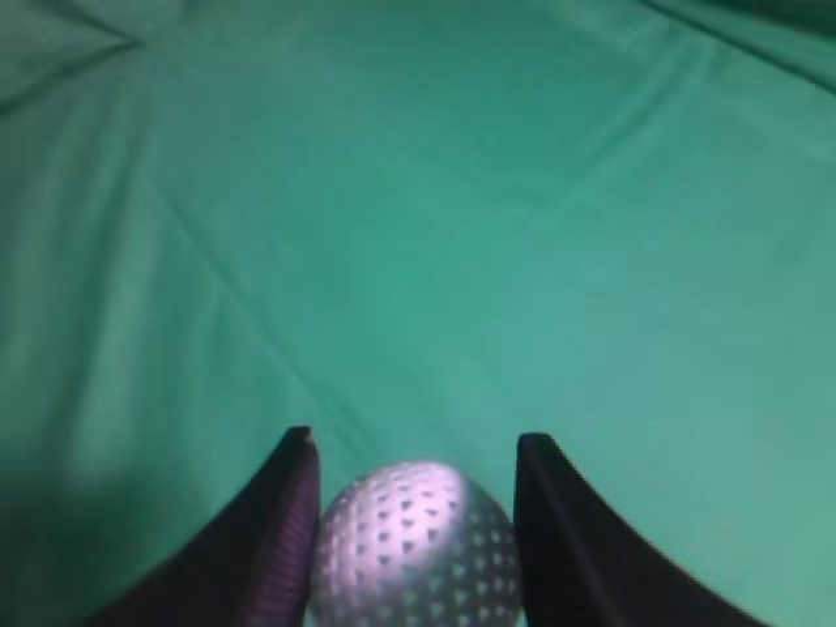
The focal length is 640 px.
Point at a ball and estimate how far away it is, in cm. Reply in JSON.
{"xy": [416, 549], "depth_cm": 10.0}
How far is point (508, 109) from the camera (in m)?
0.48
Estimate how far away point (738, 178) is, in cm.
40.1
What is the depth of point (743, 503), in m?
0.30
